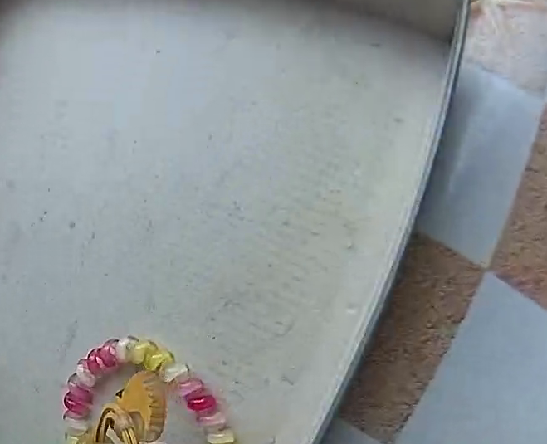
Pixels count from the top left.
From where the picture was taken, the spot at 544,366 is about 15 centimetres away.
The range from the camera to the spot at 476,191 is 17 centimetres.
Measured in 3D, the distance from the spot at 201,65 to the spot at 527,409 is 17 centimetres.
The difference in camera distance, the spot at 85,346 minus the spot at 527,409, is 2 centimetres.
